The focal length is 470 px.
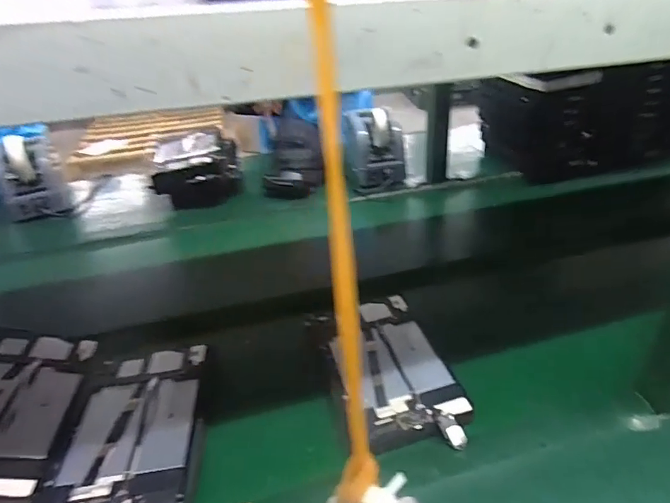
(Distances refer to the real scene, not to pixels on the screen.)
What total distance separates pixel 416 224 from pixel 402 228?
0.04 meters

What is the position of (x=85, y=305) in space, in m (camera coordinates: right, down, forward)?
(-0.540, 0.119, 1.073)

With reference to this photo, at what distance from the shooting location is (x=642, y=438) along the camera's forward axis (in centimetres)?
50.9

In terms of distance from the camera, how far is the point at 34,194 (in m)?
1.07

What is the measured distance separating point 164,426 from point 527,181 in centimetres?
94.7

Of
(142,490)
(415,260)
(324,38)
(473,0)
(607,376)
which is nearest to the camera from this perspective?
(324,38)

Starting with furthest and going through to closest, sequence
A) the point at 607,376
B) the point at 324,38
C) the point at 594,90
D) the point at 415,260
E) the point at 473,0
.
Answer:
the point at 415,260, the point at 594,90, the point at 607,376, the point at 473,0, the point at 324,38

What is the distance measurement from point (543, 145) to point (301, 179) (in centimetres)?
56.6

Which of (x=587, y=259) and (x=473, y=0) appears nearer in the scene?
(x=473, y=0)

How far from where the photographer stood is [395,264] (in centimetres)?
122.1

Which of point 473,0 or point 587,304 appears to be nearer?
point 473,0

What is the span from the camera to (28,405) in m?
0.58

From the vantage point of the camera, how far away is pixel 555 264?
3.768 ft

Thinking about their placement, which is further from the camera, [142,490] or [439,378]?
[439,378]

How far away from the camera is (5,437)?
1.773 feet

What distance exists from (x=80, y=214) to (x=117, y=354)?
0.60 m

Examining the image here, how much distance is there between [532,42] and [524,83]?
30.06 inches

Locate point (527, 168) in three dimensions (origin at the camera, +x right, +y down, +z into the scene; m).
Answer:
(0.469, -0.199, 1.114)

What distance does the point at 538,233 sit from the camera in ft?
3.79

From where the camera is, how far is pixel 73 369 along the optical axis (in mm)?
647

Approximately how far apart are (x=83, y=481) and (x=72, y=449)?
51 millimetres

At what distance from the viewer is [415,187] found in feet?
3.63

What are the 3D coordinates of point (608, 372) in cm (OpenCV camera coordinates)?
(34.9, 15.4, 57.0)
